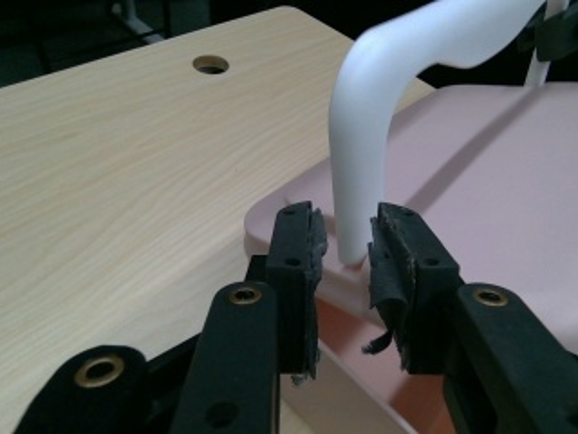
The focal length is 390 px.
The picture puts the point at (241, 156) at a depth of 439 millimetres.
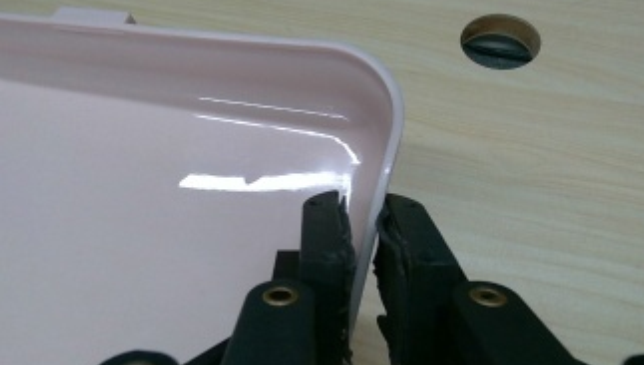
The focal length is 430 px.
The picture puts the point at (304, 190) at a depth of 162 millimetres.
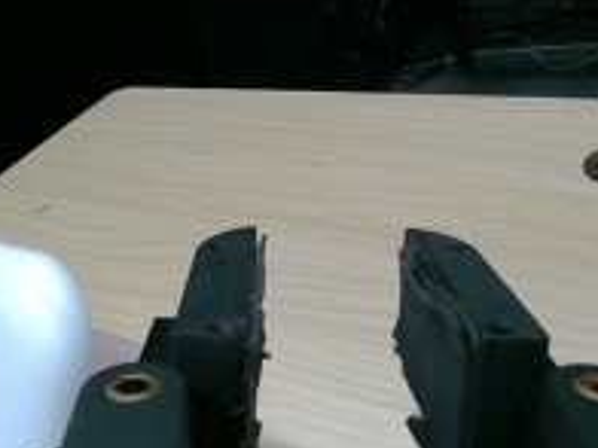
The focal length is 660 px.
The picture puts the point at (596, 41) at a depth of 1871 millimetres.
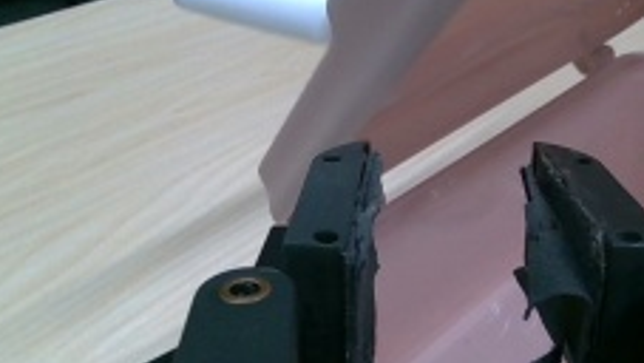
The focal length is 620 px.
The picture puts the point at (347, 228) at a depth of 77 millimetres.
